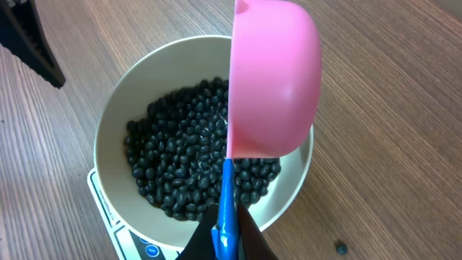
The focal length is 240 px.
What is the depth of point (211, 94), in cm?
23.5
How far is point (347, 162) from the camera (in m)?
0.249
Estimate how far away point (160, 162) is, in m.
0.217
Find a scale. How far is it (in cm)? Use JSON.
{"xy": [133, 248], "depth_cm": 23.9}
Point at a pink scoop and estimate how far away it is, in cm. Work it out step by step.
Position in the image: (275, 71)
Edges: (229, 78), (319, 82)
Size in pixels = √((319 - 229)² + (82 - 78)²) = 90 px
Real size ≈ 3.6 cm
Distance from the camera = focal length × real size / size in pixels = 240 × 3.6 / 90 = 9.6 cm
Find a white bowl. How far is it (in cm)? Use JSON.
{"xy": [191, 60], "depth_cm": 21.6}
